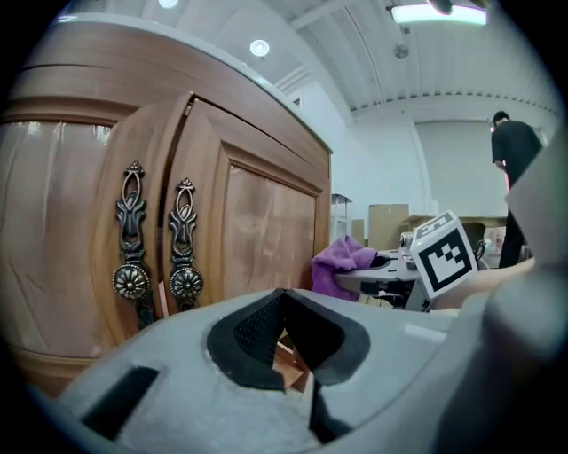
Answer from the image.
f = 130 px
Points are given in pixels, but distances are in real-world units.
Measured point to point, the point at (390, 212) and the point at (274, 124) are 229.1 centimeters apart.
The extra depth of the point at (274, 124) over the point at (216, 227) is 4.7 centimeters.
By my estimate, the point at (380, 265) is 18.6 centimeters from the camera.
Looking through the camera, the point at (158, 219) is about 7.4 centimeters away.
The z-distance from the camera to the point at (390, 212) is 175.4 centimeters.
